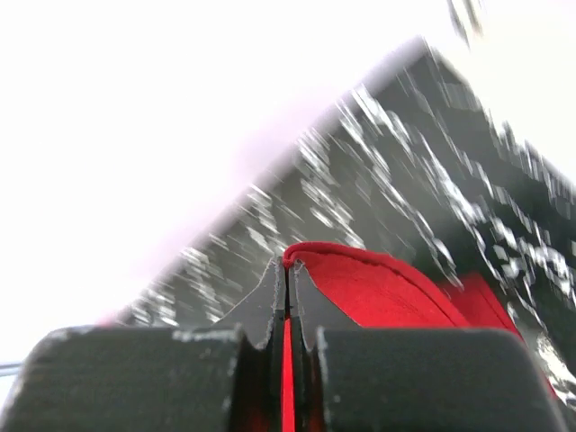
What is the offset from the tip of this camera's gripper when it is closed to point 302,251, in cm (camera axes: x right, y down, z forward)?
(0.7, -0.5, 1.1)

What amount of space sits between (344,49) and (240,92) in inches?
6.17

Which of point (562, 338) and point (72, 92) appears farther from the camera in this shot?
point (72, 92)

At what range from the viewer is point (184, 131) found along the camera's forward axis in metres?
0.501

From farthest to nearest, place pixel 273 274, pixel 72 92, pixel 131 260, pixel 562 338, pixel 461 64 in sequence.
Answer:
1. pixel 131 260
2. pixel 461 64
3. pixel 72 92
4. pixel 562 338
5. pixel 273 274

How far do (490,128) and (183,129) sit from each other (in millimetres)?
404

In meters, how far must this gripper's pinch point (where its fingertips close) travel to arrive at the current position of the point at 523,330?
0.355

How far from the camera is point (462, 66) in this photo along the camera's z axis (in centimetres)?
46.9

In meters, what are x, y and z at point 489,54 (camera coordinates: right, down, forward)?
(0.259, -0.217, 0.457)

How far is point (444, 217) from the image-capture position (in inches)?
17.70

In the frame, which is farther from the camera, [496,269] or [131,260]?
[131,260]

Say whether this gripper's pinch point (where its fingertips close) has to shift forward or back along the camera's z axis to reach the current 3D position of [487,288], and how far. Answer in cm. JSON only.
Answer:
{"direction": "forward", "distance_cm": 25.6}

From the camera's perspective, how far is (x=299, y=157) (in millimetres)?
622

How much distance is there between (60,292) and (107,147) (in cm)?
40.7

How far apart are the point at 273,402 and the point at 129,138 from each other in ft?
1.585

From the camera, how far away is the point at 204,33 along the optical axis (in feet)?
1.303

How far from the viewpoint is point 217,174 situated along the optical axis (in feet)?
1.978

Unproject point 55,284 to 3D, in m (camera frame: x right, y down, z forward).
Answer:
(-0.461, 0.127, 0.681)

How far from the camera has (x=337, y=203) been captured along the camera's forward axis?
0.555 metres

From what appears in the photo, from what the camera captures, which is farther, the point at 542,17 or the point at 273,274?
the point at 542,17

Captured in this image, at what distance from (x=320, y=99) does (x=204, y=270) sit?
1.352 ft

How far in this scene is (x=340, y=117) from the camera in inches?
22.85

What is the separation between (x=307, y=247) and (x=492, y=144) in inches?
14.72

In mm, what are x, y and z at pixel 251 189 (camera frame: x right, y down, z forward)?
(-77, -58, 677)

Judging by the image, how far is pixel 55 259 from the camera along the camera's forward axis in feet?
2.033

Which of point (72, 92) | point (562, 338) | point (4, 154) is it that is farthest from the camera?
point (4, 154)

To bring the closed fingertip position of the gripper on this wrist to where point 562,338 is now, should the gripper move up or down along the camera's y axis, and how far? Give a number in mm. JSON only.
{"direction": "down", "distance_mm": 102}
